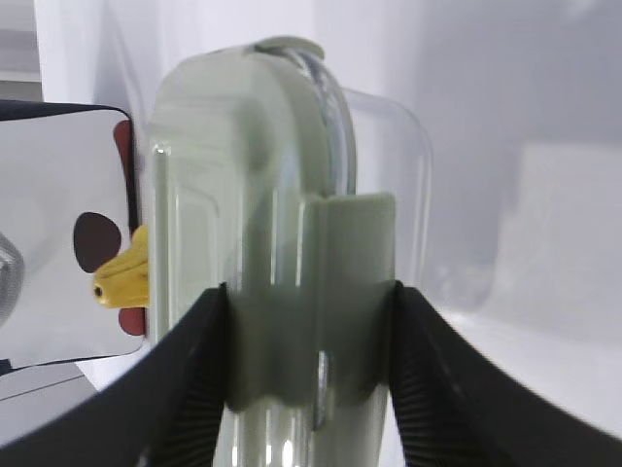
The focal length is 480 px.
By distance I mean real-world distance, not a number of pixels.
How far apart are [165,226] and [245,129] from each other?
0.188 ft

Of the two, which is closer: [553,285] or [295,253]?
[295,253]

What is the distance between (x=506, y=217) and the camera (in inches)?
6.71

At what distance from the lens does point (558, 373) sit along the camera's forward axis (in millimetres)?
162

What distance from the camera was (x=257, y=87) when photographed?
10.7 cm

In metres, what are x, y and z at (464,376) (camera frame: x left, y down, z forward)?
(-0.024, 0.026, 0.078)

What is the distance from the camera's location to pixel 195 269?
0.444 ft

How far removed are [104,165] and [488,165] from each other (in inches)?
14.34

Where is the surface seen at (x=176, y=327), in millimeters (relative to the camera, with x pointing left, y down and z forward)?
(27, 22, 95)

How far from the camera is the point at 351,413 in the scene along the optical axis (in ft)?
0.344

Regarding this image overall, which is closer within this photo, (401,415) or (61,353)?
(401,415)

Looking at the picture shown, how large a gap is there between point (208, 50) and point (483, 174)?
0.739 feet

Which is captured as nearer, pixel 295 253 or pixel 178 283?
pixel 295 253

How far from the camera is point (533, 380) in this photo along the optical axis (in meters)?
0.170

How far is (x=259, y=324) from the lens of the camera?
10.5cm

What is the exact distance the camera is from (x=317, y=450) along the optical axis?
10.3cm

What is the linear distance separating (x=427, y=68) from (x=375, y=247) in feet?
0.369
